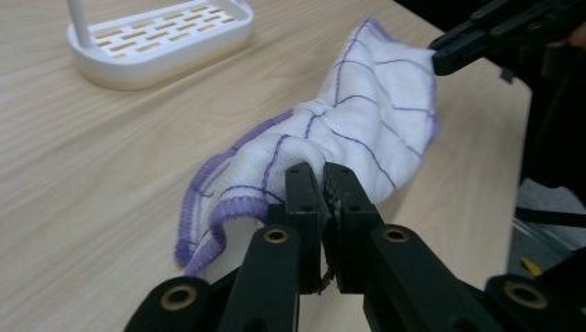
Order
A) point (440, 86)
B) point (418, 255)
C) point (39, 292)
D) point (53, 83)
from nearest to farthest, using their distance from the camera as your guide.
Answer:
point (418, 255) → point (39, 292) → point (53, 83) → point (440, 86)

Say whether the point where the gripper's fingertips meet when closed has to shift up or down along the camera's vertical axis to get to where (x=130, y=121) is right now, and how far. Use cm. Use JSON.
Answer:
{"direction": "up", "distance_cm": 3.9}

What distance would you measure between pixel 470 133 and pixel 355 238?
1.055 ft

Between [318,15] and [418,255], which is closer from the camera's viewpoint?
[418,255]

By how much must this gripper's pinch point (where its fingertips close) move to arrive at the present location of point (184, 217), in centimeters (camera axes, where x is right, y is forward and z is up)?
(-7.5, 6.8, -2.4)

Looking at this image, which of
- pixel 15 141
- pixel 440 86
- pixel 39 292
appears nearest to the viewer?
pixel 39 292

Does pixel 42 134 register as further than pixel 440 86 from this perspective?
No

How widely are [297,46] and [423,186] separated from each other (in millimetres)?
200

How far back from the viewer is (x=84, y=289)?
0.146m

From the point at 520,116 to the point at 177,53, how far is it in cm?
42.4

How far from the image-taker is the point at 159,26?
0.863 ft

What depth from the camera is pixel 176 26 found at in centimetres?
27.0

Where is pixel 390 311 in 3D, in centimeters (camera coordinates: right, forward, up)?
(2.1, 6.5, -3.2)

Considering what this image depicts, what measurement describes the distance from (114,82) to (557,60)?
14.66 inches

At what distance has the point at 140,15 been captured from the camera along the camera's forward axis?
261mm

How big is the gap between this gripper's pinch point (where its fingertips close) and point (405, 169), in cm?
10.0

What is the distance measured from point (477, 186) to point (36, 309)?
1.092 feet

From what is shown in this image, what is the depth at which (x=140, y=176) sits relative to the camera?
0.190 meters

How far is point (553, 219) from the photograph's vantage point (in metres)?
1.029

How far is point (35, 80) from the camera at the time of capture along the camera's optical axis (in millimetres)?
207

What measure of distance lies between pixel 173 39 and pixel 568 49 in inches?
13.33

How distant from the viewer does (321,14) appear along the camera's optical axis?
0.397 m

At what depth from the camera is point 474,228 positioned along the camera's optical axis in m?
0.251

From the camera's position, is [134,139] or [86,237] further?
[134,139]

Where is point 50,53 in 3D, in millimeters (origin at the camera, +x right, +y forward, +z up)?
(-184, 225, 86)

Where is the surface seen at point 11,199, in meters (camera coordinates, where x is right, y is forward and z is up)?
(-0.151, 0.160, -0.018)

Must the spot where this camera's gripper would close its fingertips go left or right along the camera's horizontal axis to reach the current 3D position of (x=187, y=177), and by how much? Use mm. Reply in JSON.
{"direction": "left", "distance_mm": 80}
